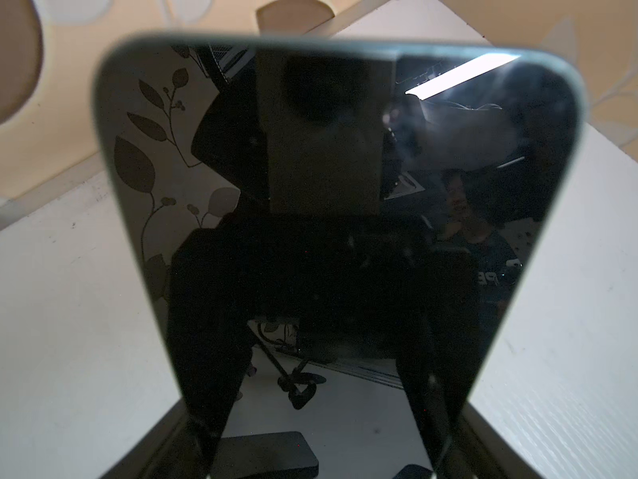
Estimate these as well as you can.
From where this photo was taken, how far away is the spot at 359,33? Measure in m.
The spot at 359,33 sits about 0.277 m away.
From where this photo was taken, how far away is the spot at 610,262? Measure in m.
Around 0.215 m.
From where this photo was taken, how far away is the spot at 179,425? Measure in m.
0.066 m, roughly.
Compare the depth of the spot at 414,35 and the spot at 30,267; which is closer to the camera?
The spot at 30,267 is the nearer one.
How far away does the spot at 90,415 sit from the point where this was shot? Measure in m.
It's roughly 0.169 m from the lens.
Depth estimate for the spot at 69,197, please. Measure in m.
It's 0.208 m away.
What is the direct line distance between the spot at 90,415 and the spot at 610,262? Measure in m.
Roughly 0.388 m.
